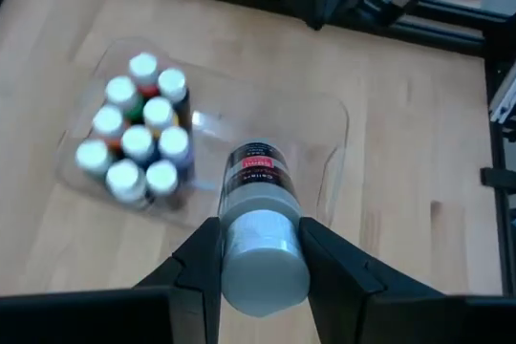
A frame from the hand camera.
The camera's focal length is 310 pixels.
**Question:** Can you estimate how wide the small white-capped bottle @ column 93, row 154 actually is? Use cm.
**Answer:** around 3.2 centimetres

**Question:** Depth reading at the dark label @ column 259, row 173? Use cm.
**Answer:** around 12.5 centimetres

